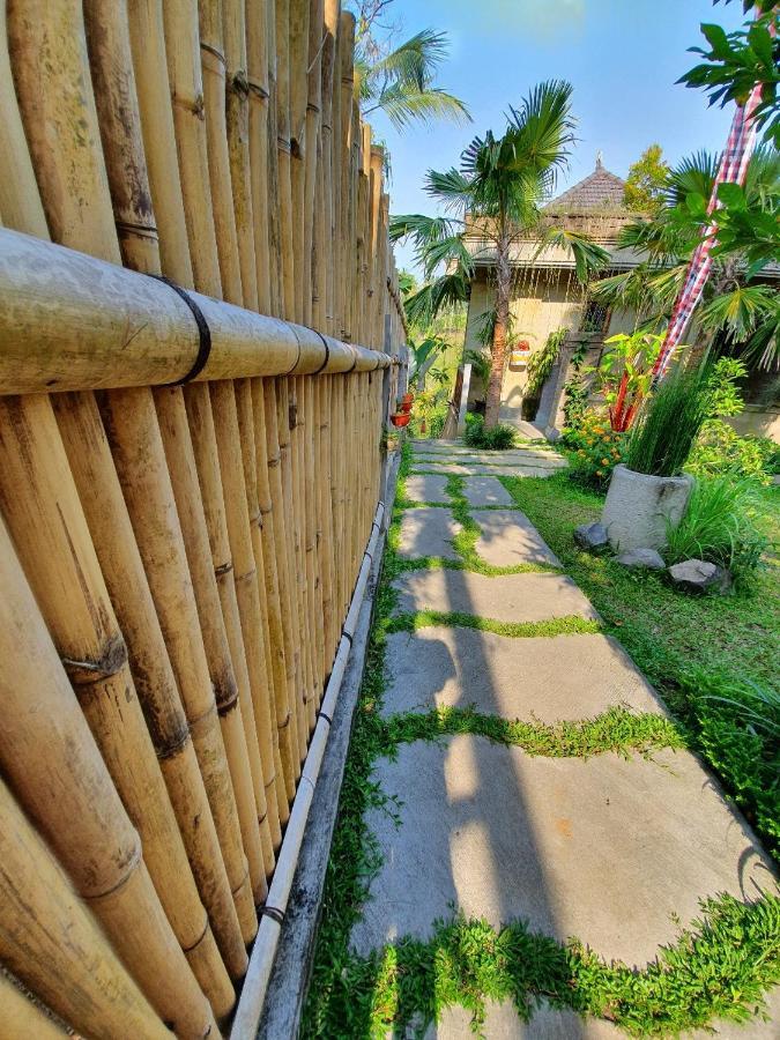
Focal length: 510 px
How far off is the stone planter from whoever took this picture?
2.69 m.
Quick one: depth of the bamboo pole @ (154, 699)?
0.81 m.
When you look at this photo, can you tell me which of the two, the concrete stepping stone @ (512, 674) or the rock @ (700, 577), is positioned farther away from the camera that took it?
The rock.
